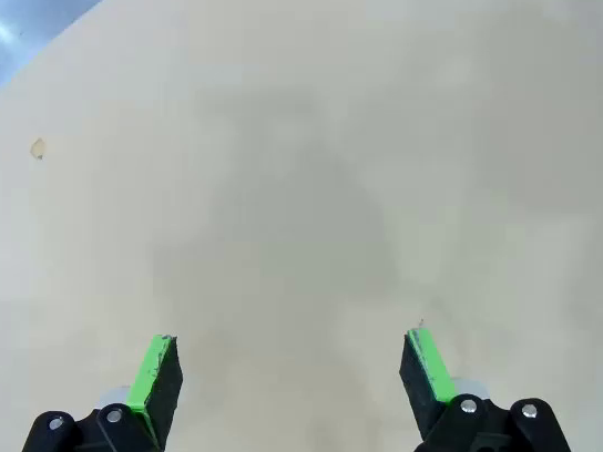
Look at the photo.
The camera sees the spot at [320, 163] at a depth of 26 cm.
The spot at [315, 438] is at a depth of 24 cm.
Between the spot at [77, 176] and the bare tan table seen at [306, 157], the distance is 18 cm.
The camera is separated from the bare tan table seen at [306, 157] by 26 cm.
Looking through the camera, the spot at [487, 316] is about 24 cm away.
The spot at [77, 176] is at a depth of 28 cm.
